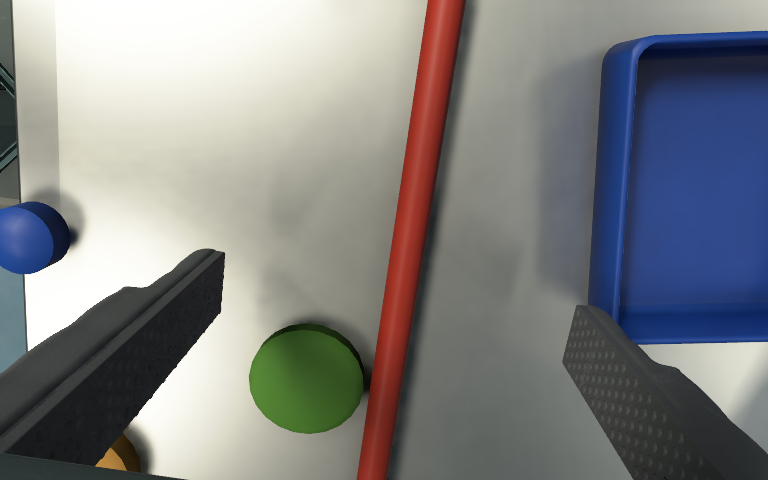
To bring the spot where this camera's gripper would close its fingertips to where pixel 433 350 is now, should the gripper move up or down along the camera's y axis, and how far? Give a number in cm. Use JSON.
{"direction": "down", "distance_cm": 2.3}

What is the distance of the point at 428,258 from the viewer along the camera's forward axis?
0.766 feet

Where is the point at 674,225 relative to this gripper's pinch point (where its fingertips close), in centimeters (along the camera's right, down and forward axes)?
(11.2, -3.1, 1.7)

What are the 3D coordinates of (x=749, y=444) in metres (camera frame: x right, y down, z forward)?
(0.081, 0.046, 0.124)

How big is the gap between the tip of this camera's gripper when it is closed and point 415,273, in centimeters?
2.1

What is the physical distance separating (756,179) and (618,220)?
68 millimetres

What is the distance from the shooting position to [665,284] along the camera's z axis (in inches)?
9.05

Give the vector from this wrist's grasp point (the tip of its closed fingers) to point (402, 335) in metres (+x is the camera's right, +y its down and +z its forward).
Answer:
(0.003, 0.014, 0.022)

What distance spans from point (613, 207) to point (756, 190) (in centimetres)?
6.6

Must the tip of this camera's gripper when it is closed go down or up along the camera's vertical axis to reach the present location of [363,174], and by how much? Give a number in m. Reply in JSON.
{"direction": "up", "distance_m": 0.052}

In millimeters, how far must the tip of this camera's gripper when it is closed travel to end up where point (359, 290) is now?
35

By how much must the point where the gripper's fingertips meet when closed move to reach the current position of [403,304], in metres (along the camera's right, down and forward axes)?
(0.003, 0.001, 0.018)

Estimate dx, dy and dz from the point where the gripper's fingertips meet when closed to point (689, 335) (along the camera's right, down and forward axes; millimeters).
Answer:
(110, 11, 2)

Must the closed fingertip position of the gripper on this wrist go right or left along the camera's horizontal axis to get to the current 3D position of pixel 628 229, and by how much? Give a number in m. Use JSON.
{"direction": "right", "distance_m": 0.093}

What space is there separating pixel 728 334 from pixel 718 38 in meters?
0.11

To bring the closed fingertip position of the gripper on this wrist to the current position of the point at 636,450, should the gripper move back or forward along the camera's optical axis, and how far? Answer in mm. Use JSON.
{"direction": "back", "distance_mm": 60}

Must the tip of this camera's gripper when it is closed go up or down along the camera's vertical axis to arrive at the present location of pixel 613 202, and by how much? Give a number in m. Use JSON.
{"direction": "up", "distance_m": 0.039}

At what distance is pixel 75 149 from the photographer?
226 millimetres

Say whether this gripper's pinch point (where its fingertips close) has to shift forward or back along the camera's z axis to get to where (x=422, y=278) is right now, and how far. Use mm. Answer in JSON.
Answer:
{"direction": "forward", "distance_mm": 29}

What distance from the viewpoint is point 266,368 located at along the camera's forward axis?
23.7 centimetres
